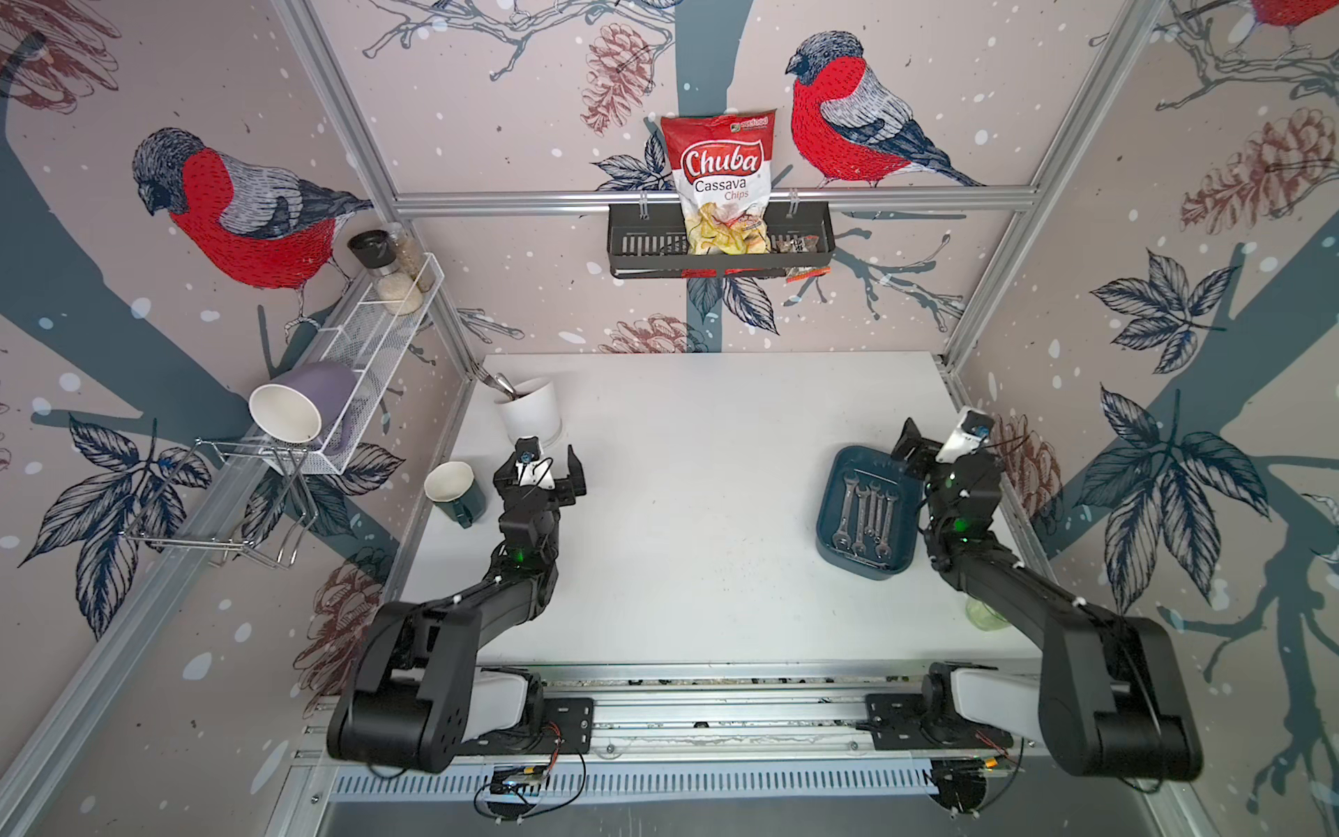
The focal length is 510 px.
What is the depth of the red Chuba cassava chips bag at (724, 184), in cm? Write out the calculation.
Actual size ≈ 16.0 cm
Edge pixels: (676, 188), (772, 179)
Size in pixels = sqrt((772 - 676)^2 + (188 - 179)^2) = 96 px
Depth = focal length * actual size / size in pixels = 510 * 16.0 / 96 = 85.0 cm
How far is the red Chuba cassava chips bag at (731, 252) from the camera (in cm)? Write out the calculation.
Actual size ≈ 14.1 cm
Edge pixels: (691, 252), (771, 252)
Size in pixels = 771 - 691 = 80 px
Depth = focal length * actual size / size in pixels = 510 * 14.1 / 80 = 89.9 cm
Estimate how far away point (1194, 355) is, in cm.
67.8
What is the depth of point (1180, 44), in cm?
68.8
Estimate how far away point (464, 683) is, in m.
0.453
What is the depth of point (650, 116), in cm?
86.9
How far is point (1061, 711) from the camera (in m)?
0.437
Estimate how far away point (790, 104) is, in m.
0.859
